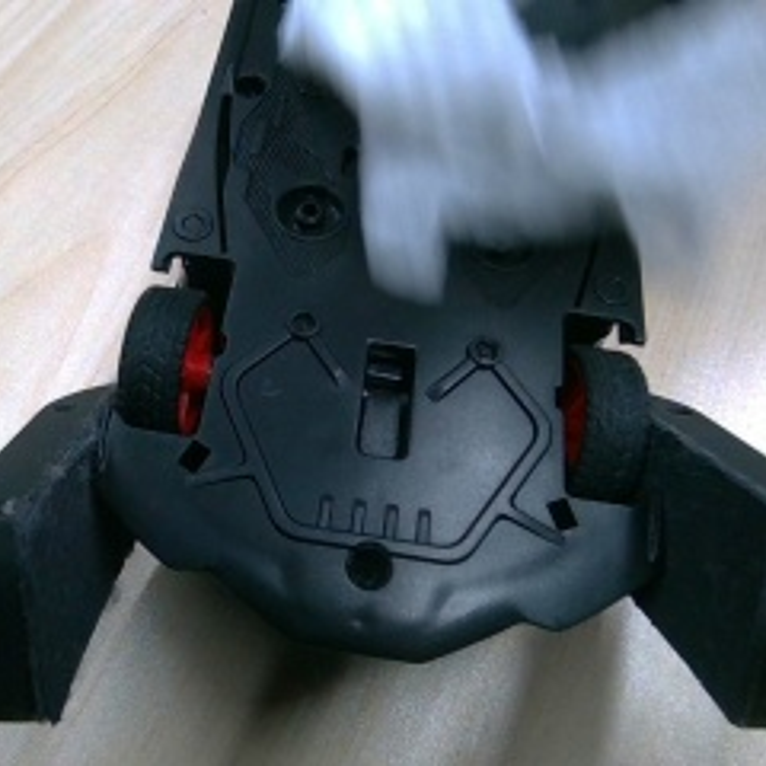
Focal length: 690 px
Input: Give your best guess for how wide the wheel at column 167, row 362 is. A rough figure will do.
Output: 1 centimetre.
